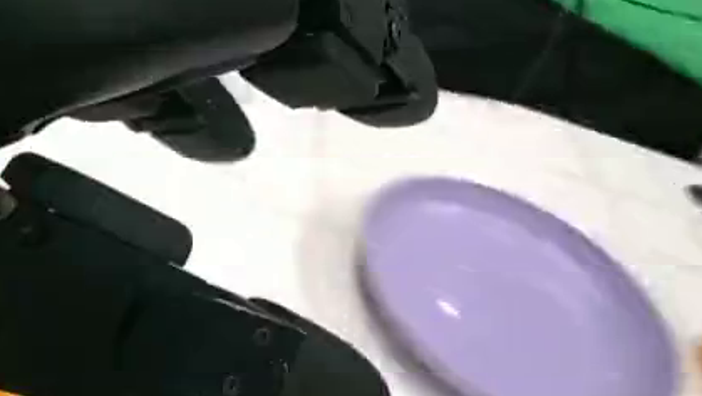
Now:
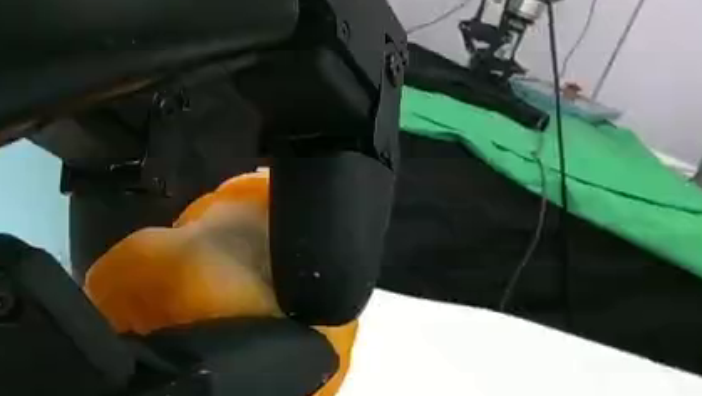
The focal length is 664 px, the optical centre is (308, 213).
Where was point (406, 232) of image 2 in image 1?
[438, 36]
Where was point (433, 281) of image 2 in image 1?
[458, 78]
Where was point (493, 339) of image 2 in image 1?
[511, 126]
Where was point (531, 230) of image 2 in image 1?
[547, 34]
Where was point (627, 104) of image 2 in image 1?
out of view
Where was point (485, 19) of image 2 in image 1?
out of view
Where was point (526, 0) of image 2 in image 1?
out of view
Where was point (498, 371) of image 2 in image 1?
[514, 150]
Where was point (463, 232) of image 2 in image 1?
[488, 36]
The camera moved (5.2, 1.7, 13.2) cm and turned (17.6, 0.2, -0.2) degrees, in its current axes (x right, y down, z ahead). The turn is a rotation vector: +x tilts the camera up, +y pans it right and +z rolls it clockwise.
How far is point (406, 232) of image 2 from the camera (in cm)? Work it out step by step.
Same point in image 1: (438, 36)
Lens distortion: small
Corrected for the turn = (438, 36) rotated by (-17.6, -0.2, 0.2) degrees = (432, 244)
Parallax in x = 432 - 406 = 26 px
Pixels from centre = 432 - 308 = 124 px
Depth = (focal length * move right - pixels from centre * move ahead) / parallax = (664 * 5.2 - 124 * 13.2) / 26 = (3452.8 - 1636.8) / 26 = 1816 / 26 = 69.8 cm
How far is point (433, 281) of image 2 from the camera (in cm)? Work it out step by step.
Same point in image 1: (458, 78)
Lens distortion: small
Corrected for the turn = (458, 78) rotated by (-17.6, -0.2, 0.2) degrees = (454, 285)
Parallax in x = 454 - 433 = 21 px
Pixels from centre = 454 - 308 = 146 px
Depth = (focal length * move right - pixels from centre * move ahead) / parallax = (664 * 5.2 - 146 * 13.2) / 21 = (3452.8 - 1927.2) / 21 = 1525.6 / 21 = 72.6 cm
